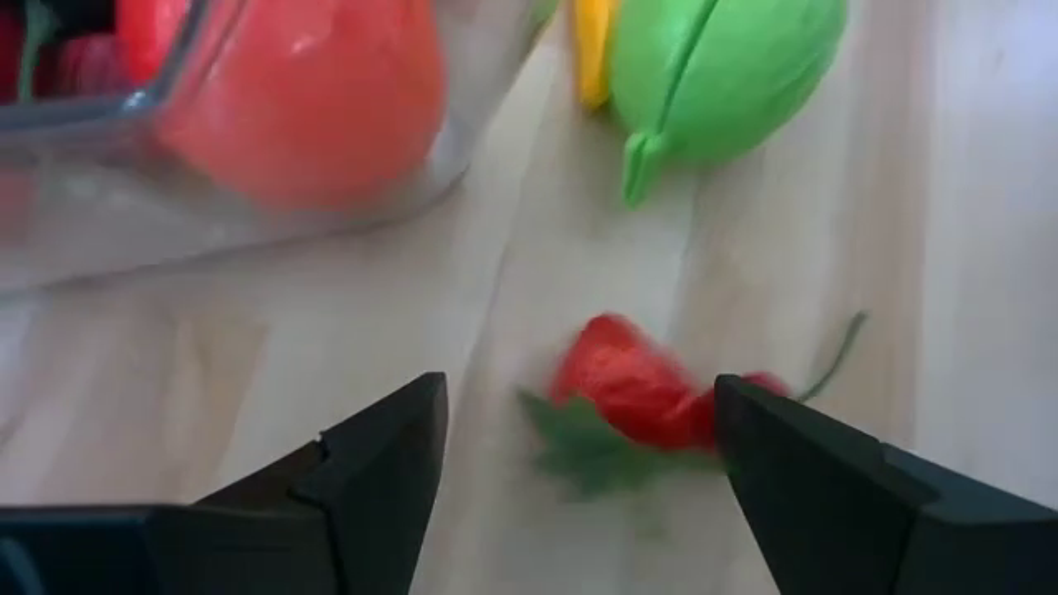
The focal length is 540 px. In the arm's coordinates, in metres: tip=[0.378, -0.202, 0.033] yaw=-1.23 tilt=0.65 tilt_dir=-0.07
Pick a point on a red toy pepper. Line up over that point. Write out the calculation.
Red toy pepper: pixel (637, 389)
Going straight down, the gripper lands at: (556, 400)
Gap right in the picture ≈ 0.015 m
Gap up in the picture ≈ 0.002 m
Picture right, in the arm's axes = (cos(yaw), sin(yaw)) = (cos(-1.23), sin(-1.23)) = (0.334, -0.942)
Picture up, in the arm's axes = (-sin(yaw), cos(yaw)) = (0.942, 0.334)
Move = gap right × picture right + gap up × picture up = 0.015 × (0.334, -0.942) + 0.002 × (0.942, 0.334) = (0.007, -0.013) m
New position = tip + move = (0.378, -0.202) + (0.007, -0.013) = (0.385, -0.215) m
Distance to move = √(0.007² + (-0.013)²) = 0.015 m
Already lined up (within 0.02 m)? 0.015 < 0.02, so yes
